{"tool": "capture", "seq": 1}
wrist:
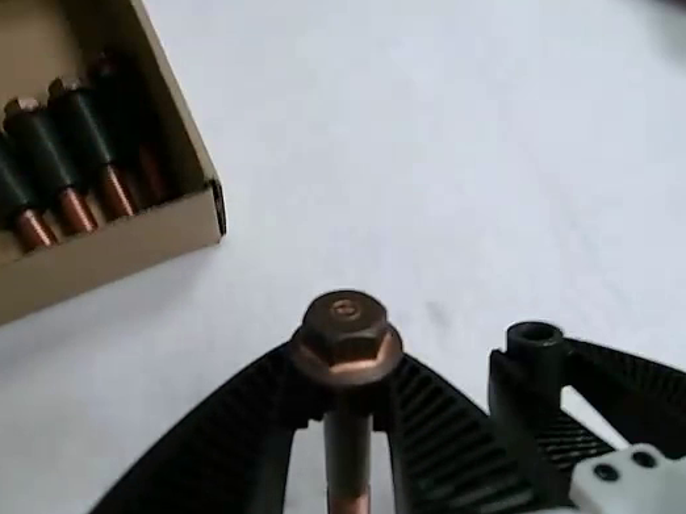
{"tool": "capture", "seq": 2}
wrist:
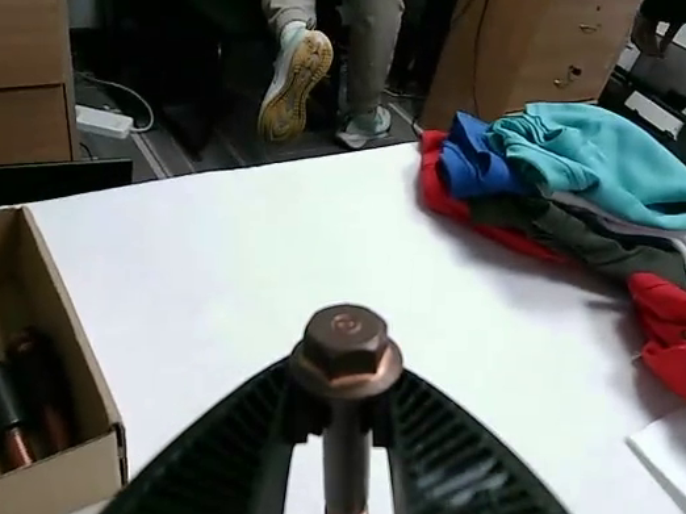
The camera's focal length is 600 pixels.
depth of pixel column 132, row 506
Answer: Approximately 8.1cm.
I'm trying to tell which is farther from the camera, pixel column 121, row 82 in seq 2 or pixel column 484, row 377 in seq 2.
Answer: Pixel column 121, row 82 in seq 2.
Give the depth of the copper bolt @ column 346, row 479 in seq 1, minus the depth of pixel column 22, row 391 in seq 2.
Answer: -14.3cm.
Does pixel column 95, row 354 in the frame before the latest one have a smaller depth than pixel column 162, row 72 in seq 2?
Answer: Yes.
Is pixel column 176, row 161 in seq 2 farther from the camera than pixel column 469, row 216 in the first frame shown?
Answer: Yes.
